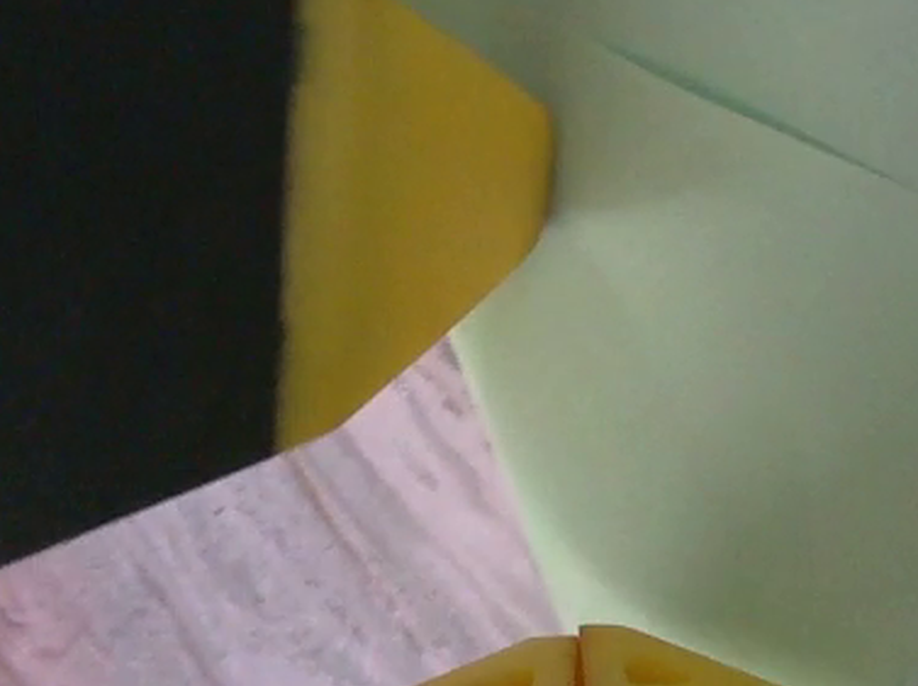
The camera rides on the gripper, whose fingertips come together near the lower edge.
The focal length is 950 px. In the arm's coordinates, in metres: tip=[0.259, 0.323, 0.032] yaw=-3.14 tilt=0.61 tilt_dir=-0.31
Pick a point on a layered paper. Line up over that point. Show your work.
Layered paper: pixel (836, 98)
Spot straight below the gripper: (663, 598)
Offset right in the image ≈ 0.017 m
Offset up in the image ≈ 0.055 m
Image right, in the arm's axes = (cos(yaw), sin(yaw)) = (cos(-3.14), sin(-3.14)) = (-1.000, -0.002)
Image up, in the arm's axes = (-sin(yaw), cos(yaw)) = (0.002, -1.000)
Move = offset right · image right + offset up · image up = 0.017 · (-1.000, -0.002) + 0.055 · (0.002, -1.000) = (-0.017, -0.055) m
Target = tip + move = (0.259, 0.323) + (-0.017, -0.055) = (0.242, 0.268) m
Length of the move = √((-0.017)² + (-0.055)²) = 0.058 m
Already lined up (within 0.02 m)? 0.058 ≥ 0.02, so no
